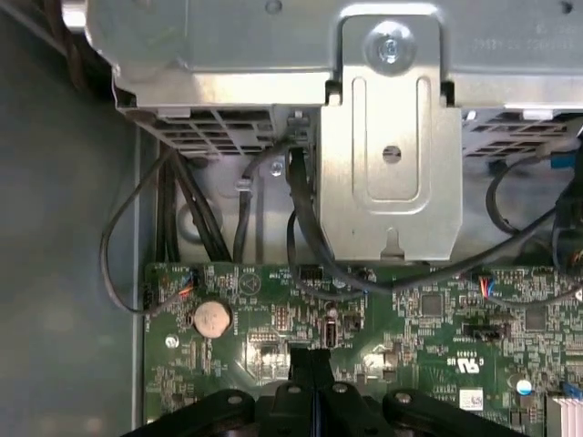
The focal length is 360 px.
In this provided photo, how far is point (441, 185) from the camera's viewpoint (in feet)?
0.399

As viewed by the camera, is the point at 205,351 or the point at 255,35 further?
the point at 205,351

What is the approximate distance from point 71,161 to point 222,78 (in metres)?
0.069

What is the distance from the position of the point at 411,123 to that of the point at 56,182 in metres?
0.129

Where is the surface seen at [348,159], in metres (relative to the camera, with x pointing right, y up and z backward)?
(0.020, 0.021, -0.122)

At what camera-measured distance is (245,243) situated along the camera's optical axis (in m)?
0.220

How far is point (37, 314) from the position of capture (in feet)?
0.399

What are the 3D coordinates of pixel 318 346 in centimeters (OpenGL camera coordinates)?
(1.6, -6.9, -20.2)

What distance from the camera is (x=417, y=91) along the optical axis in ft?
0.403

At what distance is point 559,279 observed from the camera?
20.1cm

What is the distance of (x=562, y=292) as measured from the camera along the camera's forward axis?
0.200 m

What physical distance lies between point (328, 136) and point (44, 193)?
101mm

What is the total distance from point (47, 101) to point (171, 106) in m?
0.043

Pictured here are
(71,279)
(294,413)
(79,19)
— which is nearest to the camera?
(294,413)

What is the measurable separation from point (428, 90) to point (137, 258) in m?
0.164

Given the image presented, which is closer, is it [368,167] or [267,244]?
[368,167]

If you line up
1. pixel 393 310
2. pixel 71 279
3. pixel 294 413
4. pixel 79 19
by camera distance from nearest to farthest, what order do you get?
pixel 294 413 → pixel 79 19 → pixel 71 279 → pixel 393 310

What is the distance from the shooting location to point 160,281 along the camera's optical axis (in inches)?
8.02

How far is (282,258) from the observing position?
0.709ft

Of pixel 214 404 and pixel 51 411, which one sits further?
pixel 51 411

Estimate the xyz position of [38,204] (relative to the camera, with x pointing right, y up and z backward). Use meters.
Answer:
(-0.086, 0.006, -0.122)

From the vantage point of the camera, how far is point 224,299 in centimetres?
20.3

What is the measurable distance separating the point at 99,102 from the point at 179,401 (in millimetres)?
162
